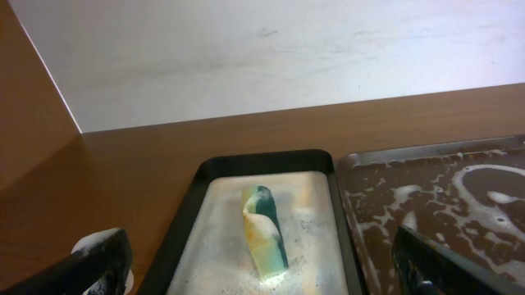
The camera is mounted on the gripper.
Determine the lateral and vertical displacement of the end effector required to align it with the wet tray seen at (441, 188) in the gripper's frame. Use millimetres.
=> 222 millimetres to the right; 117 millimetres down
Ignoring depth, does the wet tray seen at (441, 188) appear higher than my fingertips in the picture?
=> yes
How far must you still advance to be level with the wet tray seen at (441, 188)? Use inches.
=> 8.0 inches
